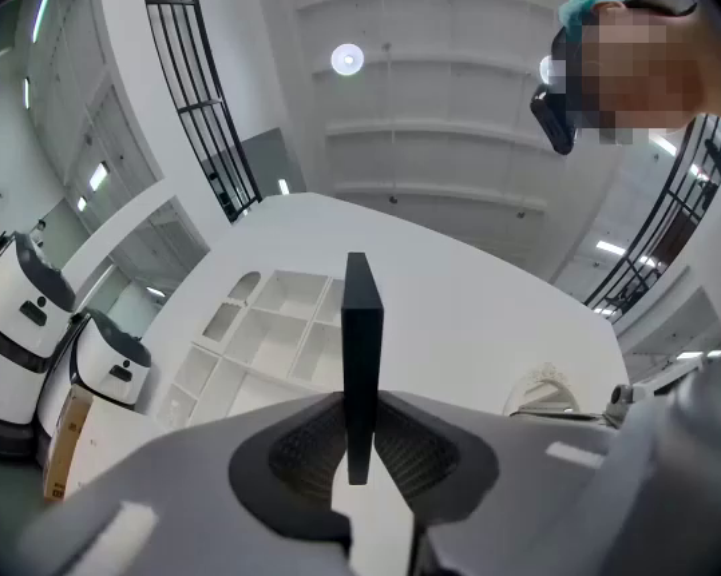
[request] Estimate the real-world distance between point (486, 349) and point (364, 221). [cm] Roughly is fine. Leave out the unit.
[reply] 159
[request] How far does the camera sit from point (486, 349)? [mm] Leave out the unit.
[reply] 1005
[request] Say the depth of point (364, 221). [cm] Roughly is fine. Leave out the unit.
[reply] 201
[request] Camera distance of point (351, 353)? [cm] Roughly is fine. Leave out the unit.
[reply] 9
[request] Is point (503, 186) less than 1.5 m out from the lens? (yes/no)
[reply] no
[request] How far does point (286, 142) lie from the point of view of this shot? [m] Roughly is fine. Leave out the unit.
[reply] 3.28
